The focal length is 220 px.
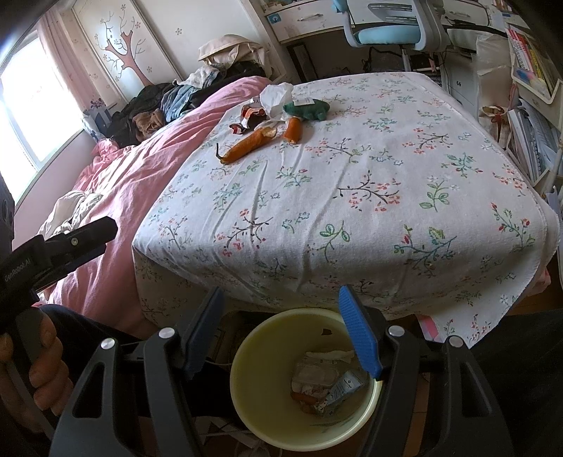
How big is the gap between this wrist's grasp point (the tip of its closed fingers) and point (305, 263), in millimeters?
44

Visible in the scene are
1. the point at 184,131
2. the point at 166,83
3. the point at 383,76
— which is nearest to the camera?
the point at 383,76

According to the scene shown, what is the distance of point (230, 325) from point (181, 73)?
4.825 feet

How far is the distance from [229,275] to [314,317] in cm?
15.0

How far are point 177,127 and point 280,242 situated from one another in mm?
516

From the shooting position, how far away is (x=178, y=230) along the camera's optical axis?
0.234 meters

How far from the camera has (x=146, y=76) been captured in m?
0.988

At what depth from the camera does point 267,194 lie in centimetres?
21.4

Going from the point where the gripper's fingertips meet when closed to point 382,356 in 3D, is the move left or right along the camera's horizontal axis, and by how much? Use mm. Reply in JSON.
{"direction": "right", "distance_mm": 35}

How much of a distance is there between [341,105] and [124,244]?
441 mm

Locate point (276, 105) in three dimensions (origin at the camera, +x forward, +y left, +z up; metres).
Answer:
(0.317, 0.009, 0.221)

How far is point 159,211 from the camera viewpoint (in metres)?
0.297

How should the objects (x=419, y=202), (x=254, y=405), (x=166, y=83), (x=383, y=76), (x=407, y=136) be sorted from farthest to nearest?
(x=166, y=83) → (x=383, y=76) → (x=254, y=405) → (x=407, y=136) → (x=419, y=202)

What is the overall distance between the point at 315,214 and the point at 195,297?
30.3 centimetres

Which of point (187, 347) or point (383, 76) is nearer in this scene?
point (187, 347)

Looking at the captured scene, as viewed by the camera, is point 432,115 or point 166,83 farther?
point 166,83

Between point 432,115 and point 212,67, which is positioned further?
point 212,67

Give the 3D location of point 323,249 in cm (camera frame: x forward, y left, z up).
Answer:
(15.4, -3.0, -0.9)

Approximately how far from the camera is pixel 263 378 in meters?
0.333

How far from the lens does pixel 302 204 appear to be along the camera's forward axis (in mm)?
183

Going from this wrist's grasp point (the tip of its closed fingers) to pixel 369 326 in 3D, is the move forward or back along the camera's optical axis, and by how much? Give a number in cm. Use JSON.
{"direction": "back", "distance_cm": 5.2}

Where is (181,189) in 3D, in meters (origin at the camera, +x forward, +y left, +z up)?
(0.313, 0.159, 0.074)

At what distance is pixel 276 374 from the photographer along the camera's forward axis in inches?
14.72

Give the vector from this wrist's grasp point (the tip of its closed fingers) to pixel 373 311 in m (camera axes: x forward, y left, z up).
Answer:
(-0.040, -0.041, 0.002)

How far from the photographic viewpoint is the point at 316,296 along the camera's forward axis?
226mm

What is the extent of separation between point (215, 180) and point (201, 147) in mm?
170

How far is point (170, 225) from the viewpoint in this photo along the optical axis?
249 mm
